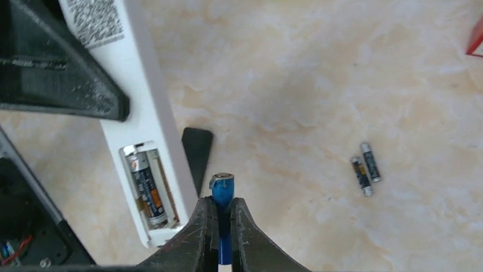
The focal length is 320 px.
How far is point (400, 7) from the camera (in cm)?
35.8
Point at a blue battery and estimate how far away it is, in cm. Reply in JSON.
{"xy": [221, 183], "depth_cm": 14.0}
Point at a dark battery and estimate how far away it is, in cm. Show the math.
Location: (358, 165)
Opposite edges: (354, 157), (369, 196)
Size in pixels = sqrt((369 - 354)^2 + (196 - 157)^2) = 42 px
Real size: about 4.3 cm
Depth = focal length * real size / size in pixels = 320 * 4.3 / 42 = 32.8 cm
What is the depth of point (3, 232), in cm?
40.2
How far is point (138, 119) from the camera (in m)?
0.166
